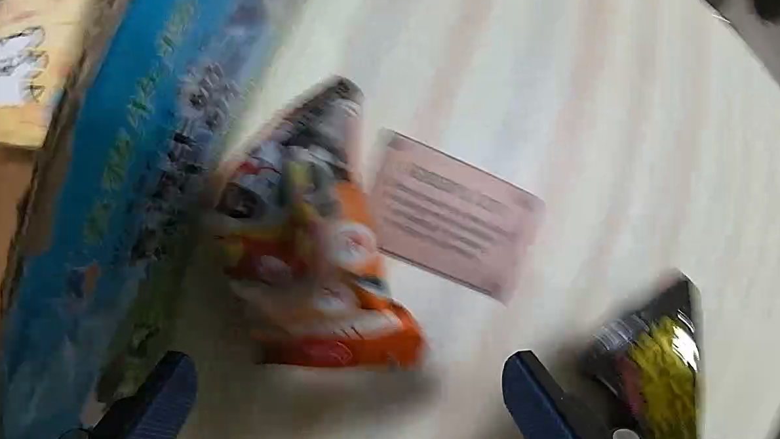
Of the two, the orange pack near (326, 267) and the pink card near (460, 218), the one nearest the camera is the orange pack.
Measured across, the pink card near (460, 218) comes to 48 millimeters.
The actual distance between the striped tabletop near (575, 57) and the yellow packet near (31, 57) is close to 235 millimeters.
